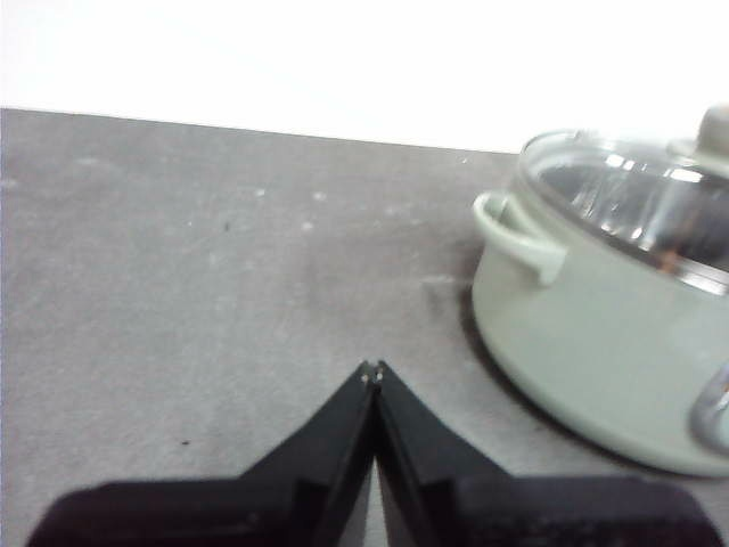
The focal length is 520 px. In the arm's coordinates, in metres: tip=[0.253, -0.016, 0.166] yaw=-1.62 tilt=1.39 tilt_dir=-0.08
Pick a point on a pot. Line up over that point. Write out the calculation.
Pot: pixel (600, 284)
Where the gripper would land: below the picture
Gap right in the picture ≈ 0.130 m
Gap up in the picture ≈ 0.135 m
Picture right, in the arm's axes = (cos(yaw), sin(yaw)) = (cos(-1.62), sin(-1.62)) = (-0.049, -0.999)
Picture up, in the arm's axes = (-sin(yaw), cos(yaw)) = (0.999, -0.049)
Move = gap right · picture right + gap up · picture up = 0.130 · (-0.049, -0.999) + 0.135 · (0.999, -0.049) = (0.128, -0.136) m
Goal = tip + move = (0.253, -0.016) + (0.128, -0.136) = (0.381, -0.152) m
Length of the move = √(0.128² + (-0.136)²) = 0.187 m
Already lined up (within 0.02 m)? 0.187 ≥ 0.02, so no
